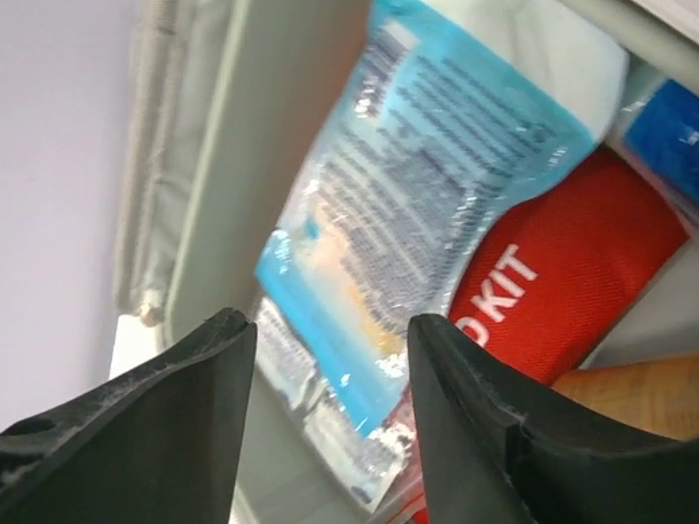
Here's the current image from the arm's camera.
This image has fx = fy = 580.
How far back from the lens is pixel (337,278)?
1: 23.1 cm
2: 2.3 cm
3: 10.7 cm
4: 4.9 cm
1
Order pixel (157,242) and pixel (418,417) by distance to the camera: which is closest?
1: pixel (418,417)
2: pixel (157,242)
1
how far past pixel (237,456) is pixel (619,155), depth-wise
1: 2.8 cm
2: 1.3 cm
1
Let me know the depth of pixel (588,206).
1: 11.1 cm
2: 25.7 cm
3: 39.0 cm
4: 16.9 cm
4
